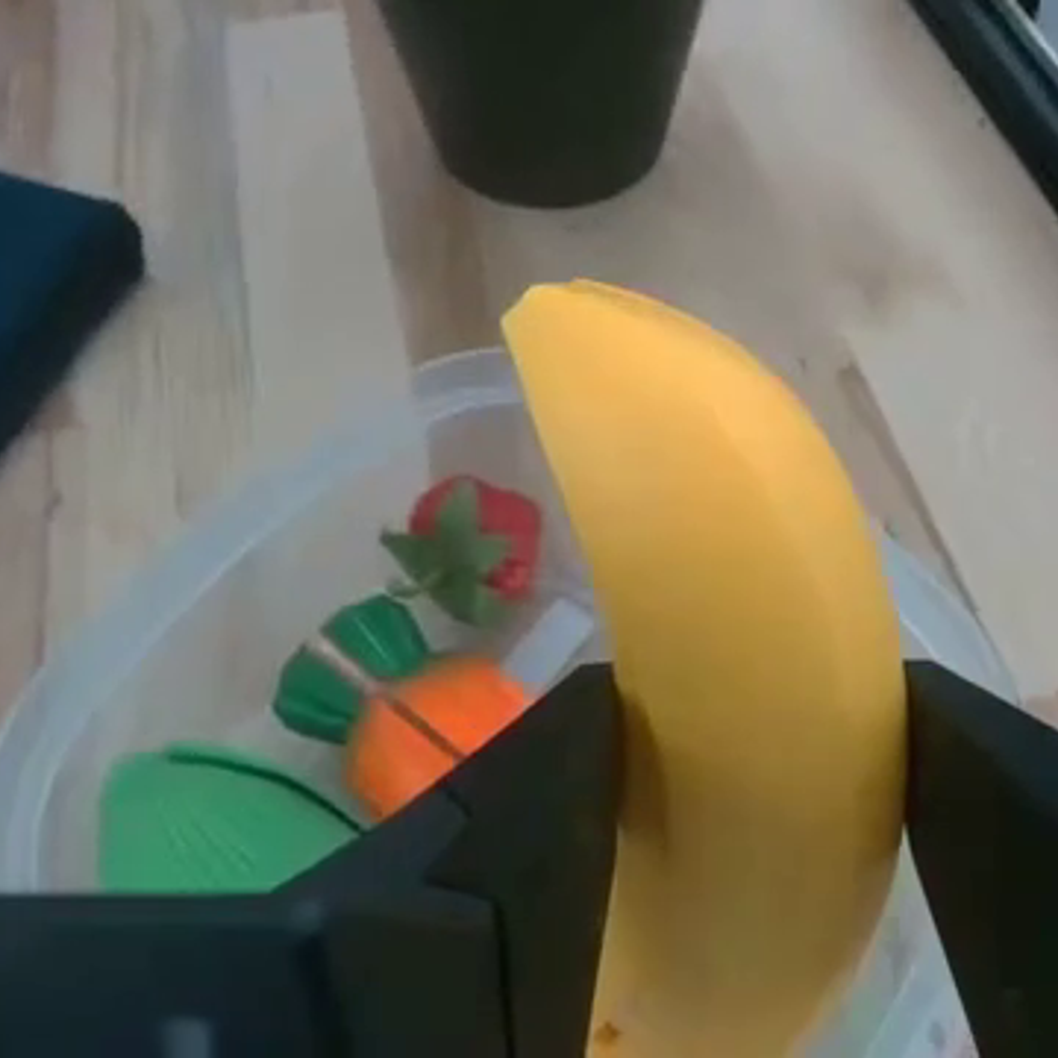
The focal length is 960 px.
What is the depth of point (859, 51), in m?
0.375
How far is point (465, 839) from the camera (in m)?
0.065
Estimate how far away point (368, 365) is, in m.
0.282
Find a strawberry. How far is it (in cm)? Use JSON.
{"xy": [465, 553], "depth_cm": 20.7}
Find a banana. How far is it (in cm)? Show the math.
Location: (718, 524)
Endpoints: (616, 675), (902, 641)
Apparent size = sqrt((902 - 616)^2 + (675 - 641)^2) = 288 px
Actual size: about 2.8 cm
Distance = focal length * actual size / apparent size = 960 * 2.8 / 288 = 9.3 cm
